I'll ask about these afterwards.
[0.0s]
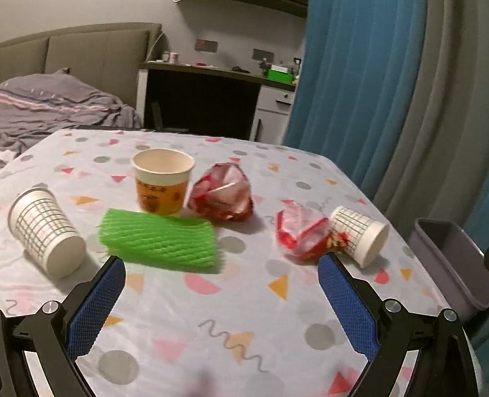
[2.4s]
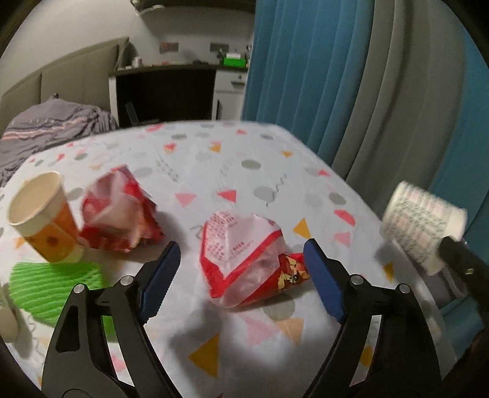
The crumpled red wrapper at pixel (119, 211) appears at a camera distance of 0.123 m.
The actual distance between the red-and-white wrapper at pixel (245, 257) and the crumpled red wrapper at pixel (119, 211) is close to 0.103 m.
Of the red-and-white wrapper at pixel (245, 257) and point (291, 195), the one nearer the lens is the red-and-white wrapper at pixel (245, 257).
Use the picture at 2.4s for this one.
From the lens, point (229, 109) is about 1.200 m away.
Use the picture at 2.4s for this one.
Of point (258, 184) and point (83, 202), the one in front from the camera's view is point (83, 202).
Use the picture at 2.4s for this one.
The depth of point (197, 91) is 1.141 m.
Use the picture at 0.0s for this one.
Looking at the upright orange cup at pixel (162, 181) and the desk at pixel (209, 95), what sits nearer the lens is the upright orange cup.
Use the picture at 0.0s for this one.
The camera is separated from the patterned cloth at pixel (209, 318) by 0.192 m.
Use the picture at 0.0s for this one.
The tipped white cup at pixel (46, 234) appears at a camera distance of 0.152 m.
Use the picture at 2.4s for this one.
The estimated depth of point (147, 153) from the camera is 0.297 m.
